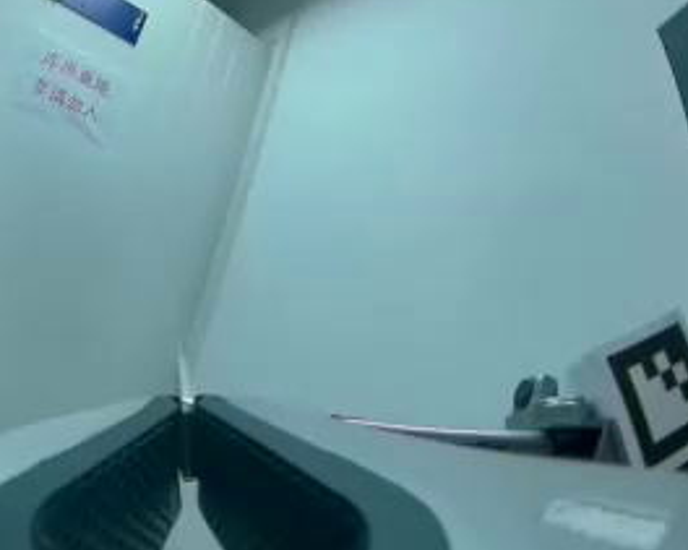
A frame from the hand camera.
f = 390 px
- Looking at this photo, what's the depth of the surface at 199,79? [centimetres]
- ~100.2cm
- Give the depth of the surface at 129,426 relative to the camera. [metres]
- ~0.084m
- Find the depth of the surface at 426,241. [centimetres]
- ~80.9cm
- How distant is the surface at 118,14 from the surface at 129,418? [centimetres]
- ~109.4cm
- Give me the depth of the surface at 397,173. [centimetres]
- ~87.6cm
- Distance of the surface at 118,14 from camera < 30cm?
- No
